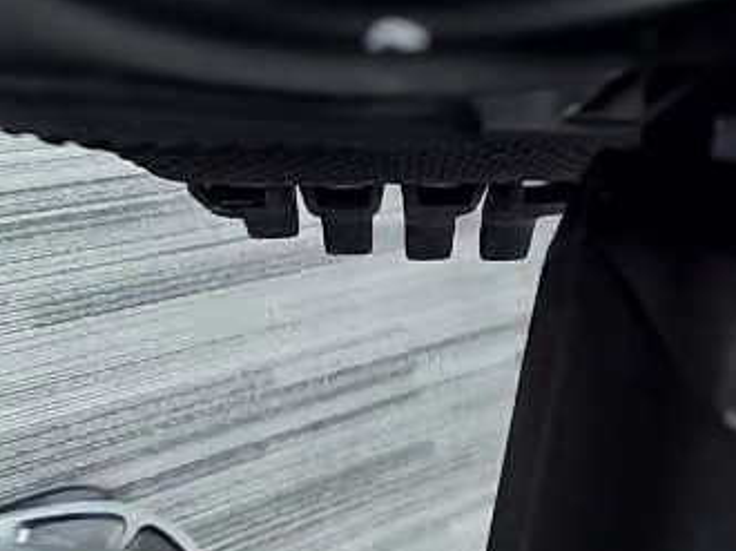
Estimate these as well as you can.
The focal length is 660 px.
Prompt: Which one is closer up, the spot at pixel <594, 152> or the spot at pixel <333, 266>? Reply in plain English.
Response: Between the spot at pixel <594, 152> and the spot at pixel <333, 266>, the one more in the foreground is the spot at pixel <594, 152>.

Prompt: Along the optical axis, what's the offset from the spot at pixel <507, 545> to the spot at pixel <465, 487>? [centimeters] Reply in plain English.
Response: With the spot at pixel <507, 545> set to zero depth, the spot at pixel <465, 487> sits at 62.8 cm.

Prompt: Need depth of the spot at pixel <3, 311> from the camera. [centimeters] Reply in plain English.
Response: Along the camera's viewing axis, the spot at pixel <3, 311> is 56.7 cm out.

